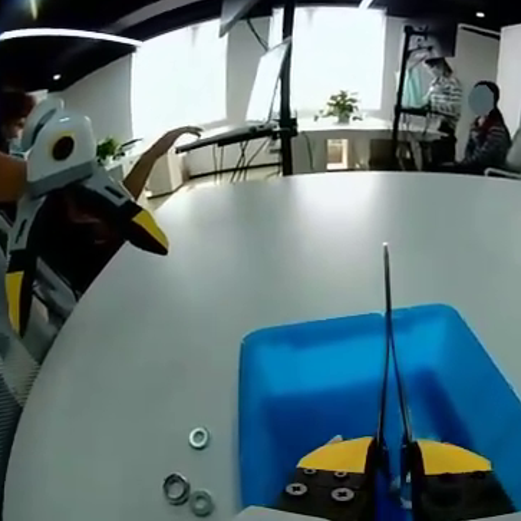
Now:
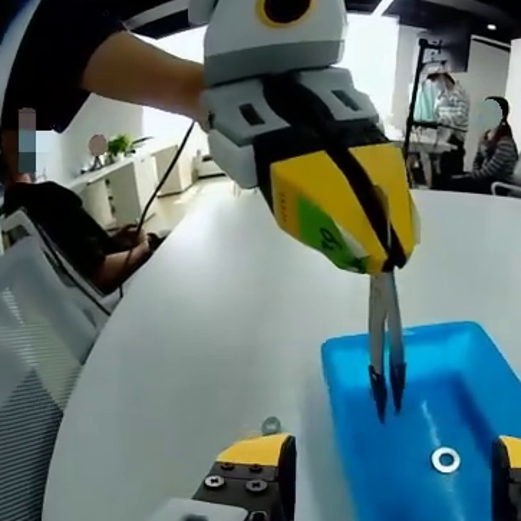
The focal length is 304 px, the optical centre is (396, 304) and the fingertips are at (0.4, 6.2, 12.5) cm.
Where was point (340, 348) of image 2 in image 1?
[268, 339]
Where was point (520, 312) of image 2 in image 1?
[513, 294]
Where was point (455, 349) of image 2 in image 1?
[425, 337]
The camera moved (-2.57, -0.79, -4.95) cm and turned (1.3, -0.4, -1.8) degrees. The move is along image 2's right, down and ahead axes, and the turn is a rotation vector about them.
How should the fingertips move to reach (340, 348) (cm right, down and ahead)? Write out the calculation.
Match in image 1: (268, 339)
Lens distortion: too large to triangulate
Depth by eye ≈ 20.0 cm
Right of the camera = (x - centre x) · depth / focal length = (340 - 396) · 20.0 / 304 = -3.7 cm
Down from the camera = (y - centre y) · depth / focal length = (348 - 304) · 20.0 / 304 = 2.9 cm
From the fingertips = (right, down, depth) - fingertips = (-3.7, 2.9, 20.0) - (0.4, 6.2, 12.5) = (-4.1, -3.3, 7.5) cm
Is that point where the fingertips would close? no
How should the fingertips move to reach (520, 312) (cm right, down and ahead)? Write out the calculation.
Match in image 1: (513, 294)
Lens distortion: small
Corrected for the turn = (513, 294) rotated by (-1.3, 0.4, 1.8) degrees = (516, 305)
Disparity in y = 305 - 312 = -7 px, too small to triangulate
Depth by eye ≈ 34.3 cm
Right of the camera ≈ 14.8 cm
Down from the camera ≈ 0.9 cm
From the fingertips = (right, down, depth) - fingertips = (14.8, 0.9, 34.3) - (0.4, 6.2, 12.5) = (14.4, -5.3, 21.8) cm
Is that point where the fingertips would close? no
